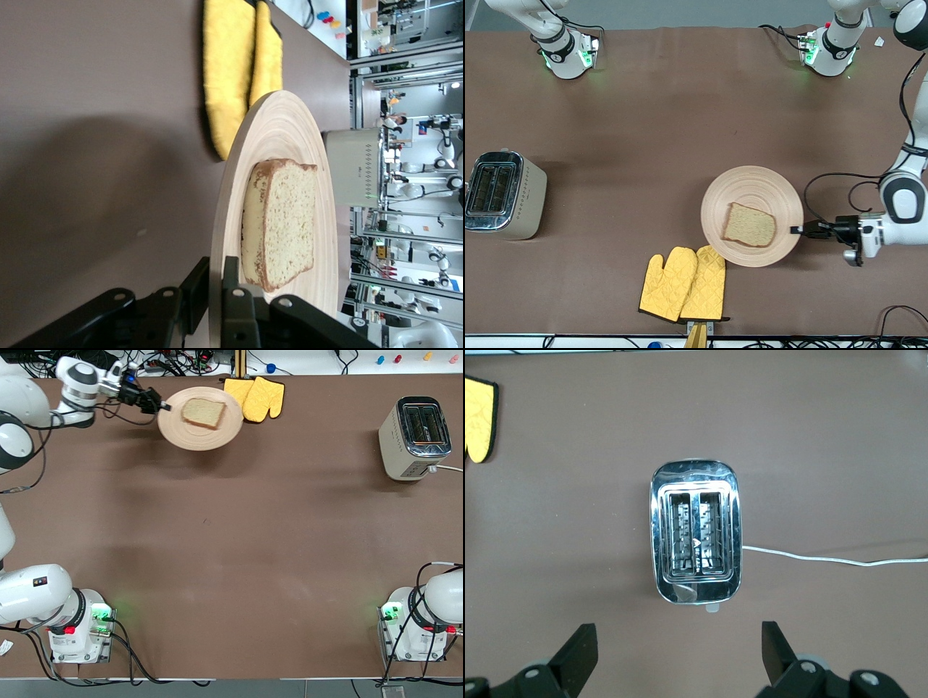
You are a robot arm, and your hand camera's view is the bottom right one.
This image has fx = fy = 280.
(1) Measured side to side, is the toaster at [696, 531] larger than 0.3m?
A. Yes
B. No
Solution: B
(2) Distance of the toaster at [696, 531] from the lens?
A. 0.928m
B. 3.496m
C. 0.478m
D. 1.801m
Solution: C
(3) In the real world, how long is the toaster at [696, 531]?
A. 0.083m
B. 0.248m
C. 0.428m
D. 0.144m
Solution: B
